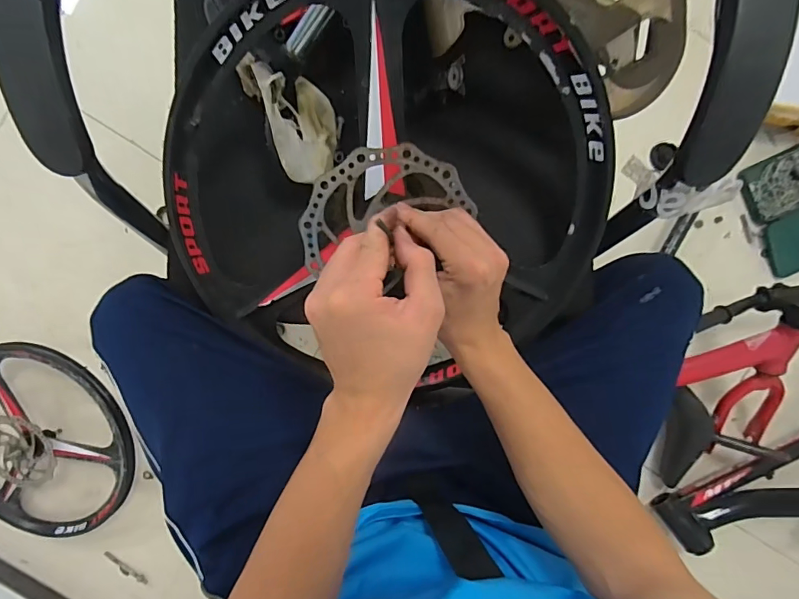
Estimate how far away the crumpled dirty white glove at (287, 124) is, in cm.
44.8
